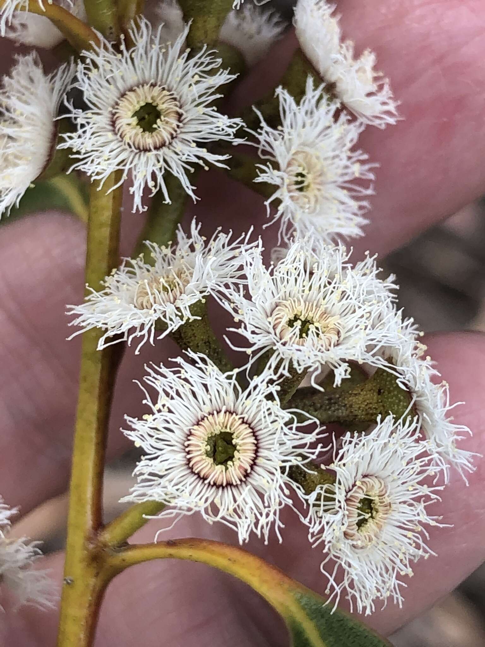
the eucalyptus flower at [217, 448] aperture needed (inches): 0.6
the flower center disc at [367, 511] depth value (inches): 3.0
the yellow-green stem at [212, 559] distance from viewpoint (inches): 2.9
